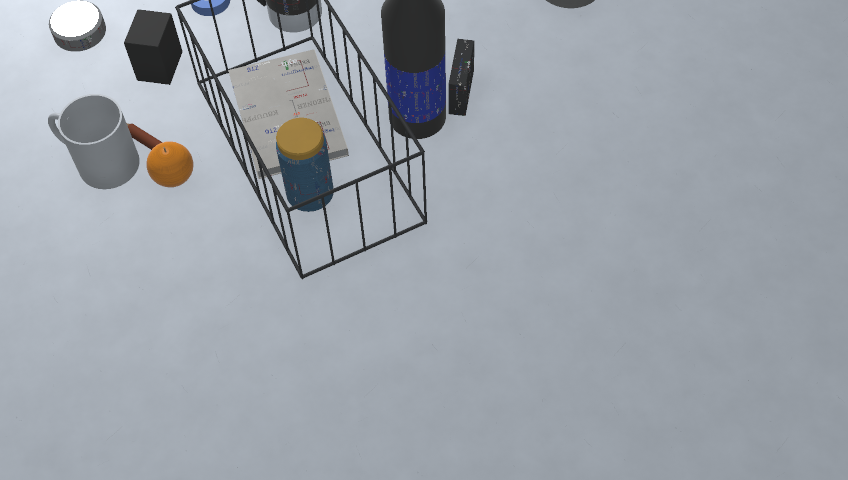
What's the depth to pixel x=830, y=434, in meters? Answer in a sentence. Its depth is about 1.54 m.
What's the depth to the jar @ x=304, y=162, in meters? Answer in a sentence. Its depth is about 1.63 m.
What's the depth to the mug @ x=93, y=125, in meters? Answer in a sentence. Its depth is about 1.78 m.
